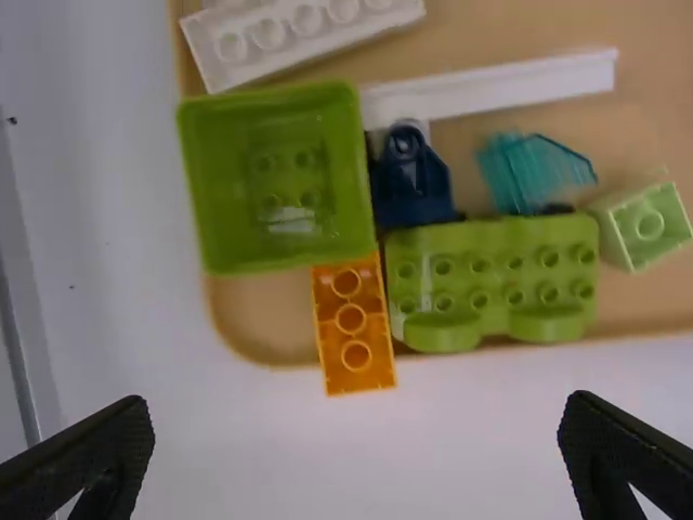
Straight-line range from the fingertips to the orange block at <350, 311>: 89 mm.
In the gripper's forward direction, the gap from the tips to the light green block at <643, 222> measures 106 mm.
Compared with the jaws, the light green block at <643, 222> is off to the right.
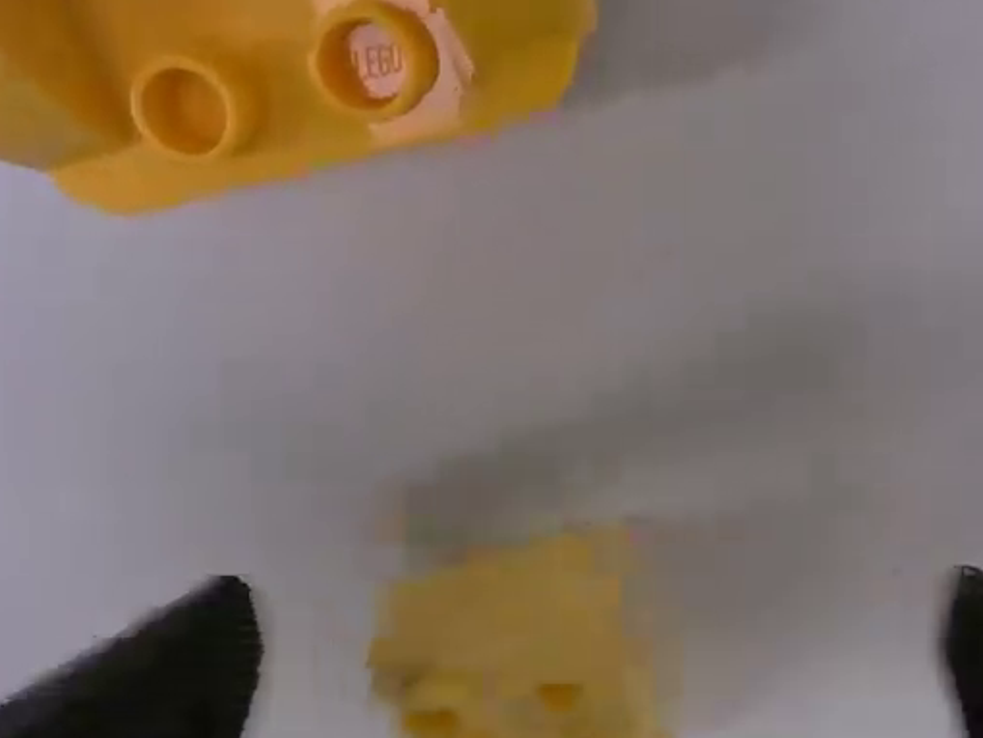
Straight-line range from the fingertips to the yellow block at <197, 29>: 77 mm.
